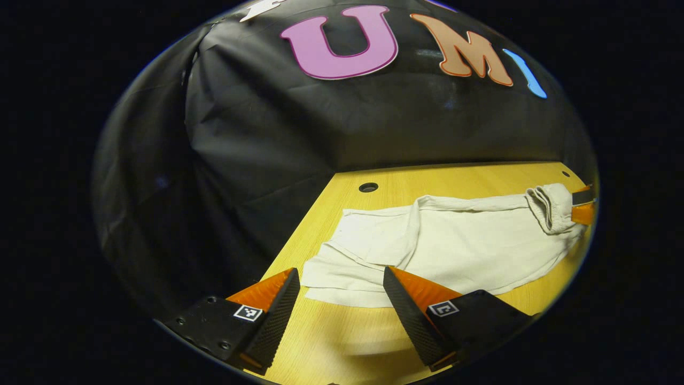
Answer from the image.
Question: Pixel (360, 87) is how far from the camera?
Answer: 34.2 cm

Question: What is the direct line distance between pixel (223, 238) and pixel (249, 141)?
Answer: 37.0 cm

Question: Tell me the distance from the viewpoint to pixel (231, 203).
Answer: 52.7 cm

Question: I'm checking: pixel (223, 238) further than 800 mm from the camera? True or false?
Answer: false

